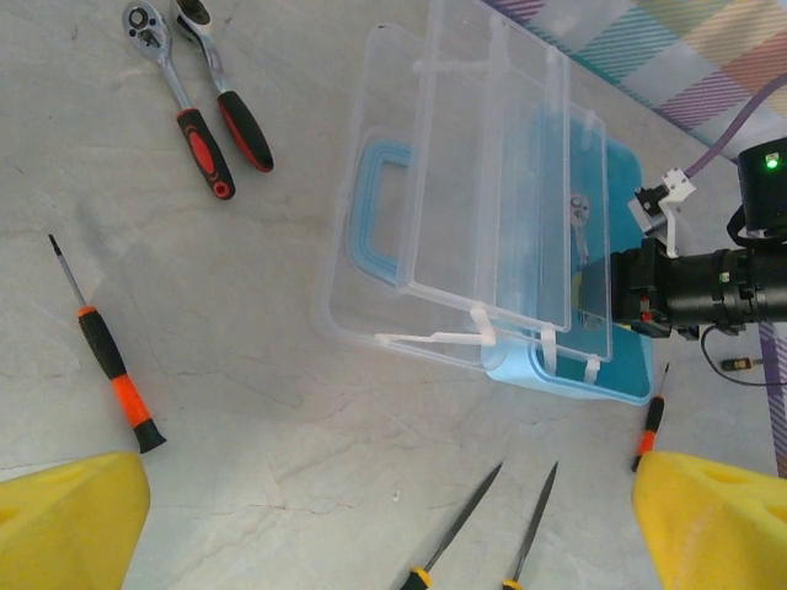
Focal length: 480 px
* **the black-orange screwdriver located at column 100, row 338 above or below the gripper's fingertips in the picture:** above
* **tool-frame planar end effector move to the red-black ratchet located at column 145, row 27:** 170 mm to the left; 95 mm up
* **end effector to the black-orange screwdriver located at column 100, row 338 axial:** 180 mm
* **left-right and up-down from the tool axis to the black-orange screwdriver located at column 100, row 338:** 172 mm to the left; 76 mm down
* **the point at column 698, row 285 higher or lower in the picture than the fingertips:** higher
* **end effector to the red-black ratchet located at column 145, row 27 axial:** 319 mm
